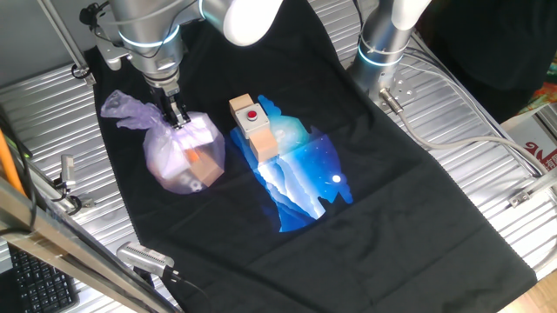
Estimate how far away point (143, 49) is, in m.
0.677
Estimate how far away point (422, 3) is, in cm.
91.6
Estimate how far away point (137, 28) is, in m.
0.623
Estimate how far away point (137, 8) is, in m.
0.591
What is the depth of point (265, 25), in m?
0.642
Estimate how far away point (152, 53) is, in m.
0.675
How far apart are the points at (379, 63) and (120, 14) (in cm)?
69.5
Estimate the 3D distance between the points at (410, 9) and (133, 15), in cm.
61.3
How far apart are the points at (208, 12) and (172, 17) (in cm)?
6.5
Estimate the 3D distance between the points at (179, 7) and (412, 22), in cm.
59.1
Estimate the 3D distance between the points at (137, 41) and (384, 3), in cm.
57.4
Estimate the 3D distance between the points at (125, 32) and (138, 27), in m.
0.033
